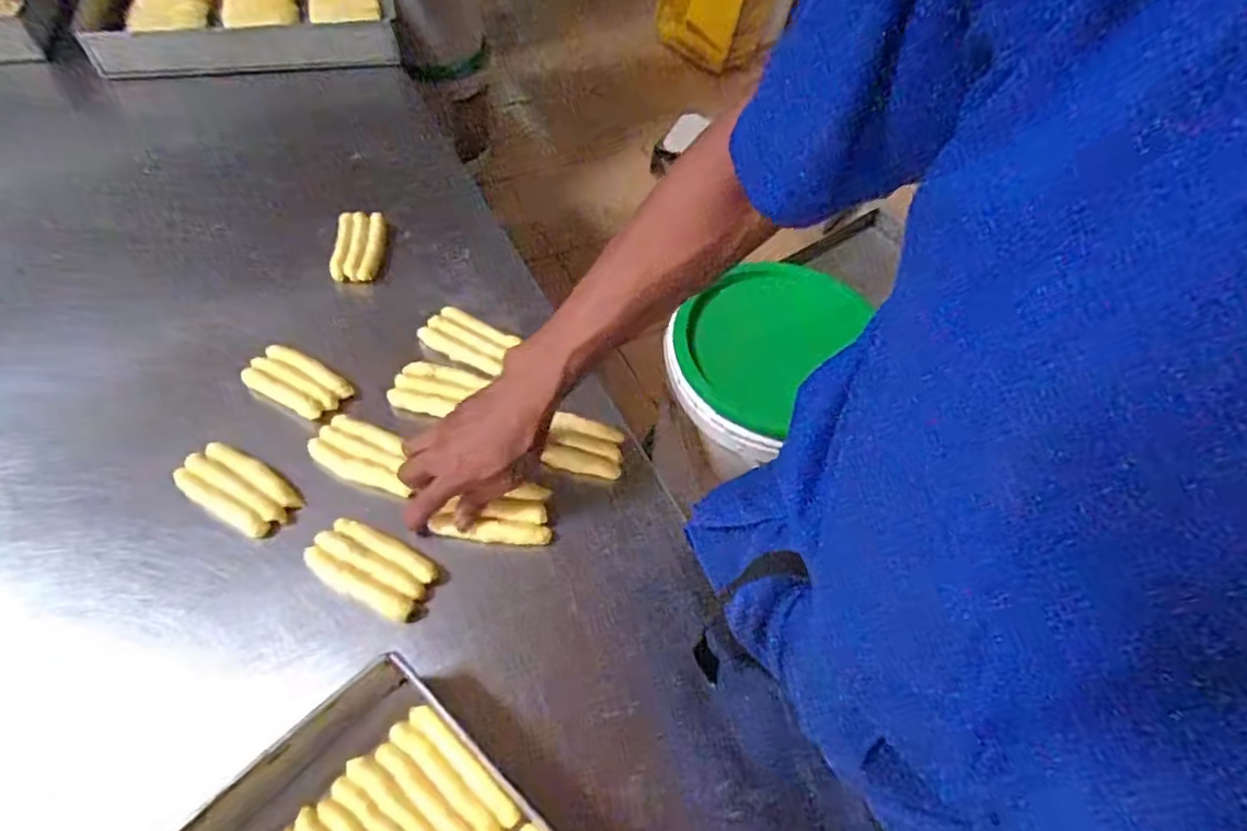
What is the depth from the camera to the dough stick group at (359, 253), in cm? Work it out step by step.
Edges: (359, 212), (359, 284)
True span across the view ~ 8.2 cm
Span in pixels = 284 - 212 = 72 px
Focal length ~ 640 px
Depth = focal length * true span / span in pixels = 640 * 8.2 / 72 = 72.9 cm
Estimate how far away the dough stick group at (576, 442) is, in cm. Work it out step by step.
Edges: (546, 437), (622, 463)
True span across the view ~ 7.5 cm
Span in pixels = sqrt((622 - 546)**2 + (463 - 437)**2) = 80 px
Depth = focal length * true span / span in pixels = 640 * 7.5 / 80 = 60.0 cm
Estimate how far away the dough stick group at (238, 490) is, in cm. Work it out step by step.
Edges: (187, 456), (288, 523)
True span across the view ~ 10.6 cm
Span in pixels = sqrt((288 - 187)**2 + (523 - 456)**2) = 121 px
Depth = focal length * true span / span in pixels = 640 * 10.6 / 121 = 56.1 cm
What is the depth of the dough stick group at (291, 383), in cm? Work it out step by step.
Edges: (250, 359), (343, 406)
True span across the view ~ 10.2 cm
Span in pixels = sqrt((343 - 250)**2 + (406 - 359)**2) = 104 px
Depth = focal length * true span / span in pixels = 640 * 10.2 / 104 = 62.8 cm
